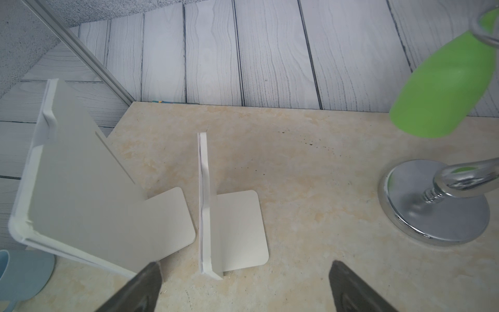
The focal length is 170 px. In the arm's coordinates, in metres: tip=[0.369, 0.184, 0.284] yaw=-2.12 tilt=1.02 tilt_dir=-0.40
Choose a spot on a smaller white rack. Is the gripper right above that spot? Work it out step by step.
Smaller white rack: at (235, 229)
Spot straight below the gripper: (280, 275)
Gap right in the image ≈ -0.085 m
Gap up in the image ≈ 0.076 m
Image right, in the arm's axes = (cos(yaw), sin(yaw)) = (cos(-2.12), sin(-2.12)) = (-0.522, -0.853)
Image up, in the arm's axes = (-sin(yaw), cos(yaw)) = (0.853, -0.522)
Move = gap right × image right + gap up × image up = -0.085 × (-0.522, -0.853) + 0.076 × (0.853, -0.522) = (0.109, 0.033) m
Goal = tip + move = (0.369, 0.184) + (0.109, 0.033) = (0.478, 0.217) m
Length of the move = √(0.109² + 0.033²) = 0.114 m
Lined up (within 0.02 m)? 0.114 ≥ 0.02, so no
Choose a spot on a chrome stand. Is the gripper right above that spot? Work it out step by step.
Chrome stand: at (434, 202)
Spot straight below the gripper: (280, 275)
Gap right in the image ≈ 0.266 m
Gap up in the image ≈ 0.100 m
Image right, in the arm's axes = (cos(yaw), sin(yaw)) = (cos(-2.12), sin(-2.12)) = (-0.522, -0.853)
Image up, in the arm's axes = (-sin(yaw), cos(yaw)) = (0.853, -0.522)
Move = gap right × image right + gap up × image up = 0.266 × (-0.522, -0.853) + 0.100 × (0.853, -0.522) = (-0.054, -0.279) m
Goal = tip + move = (0.369, 0.184) + (-0.054, -0.279) = (0.315, -0.095) m
Length of the move = √((-0.054)² + (-0.279)²) = 0.284 m
Lined up (within 0.02 m)? 0.284 ≥ 0.02, so no
